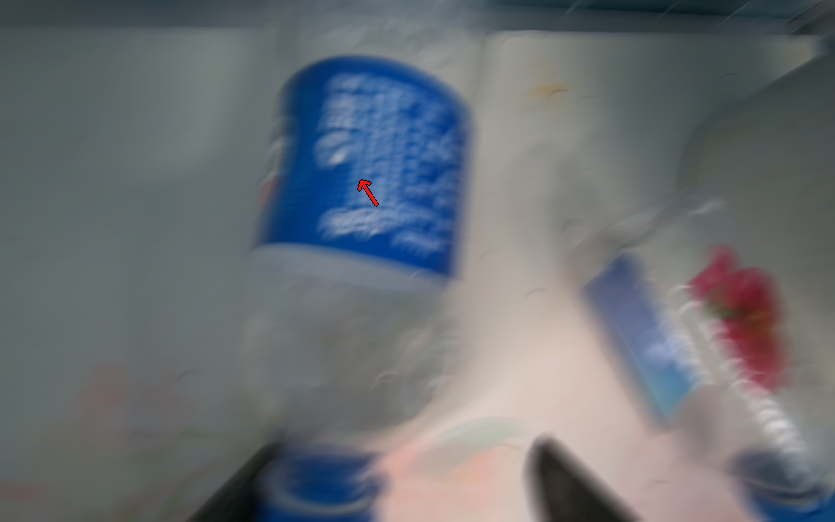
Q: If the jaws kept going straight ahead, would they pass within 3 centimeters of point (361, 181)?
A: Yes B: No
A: B: No
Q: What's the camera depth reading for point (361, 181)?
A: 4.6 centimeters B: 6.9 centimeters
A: B: 6.9 centimeters
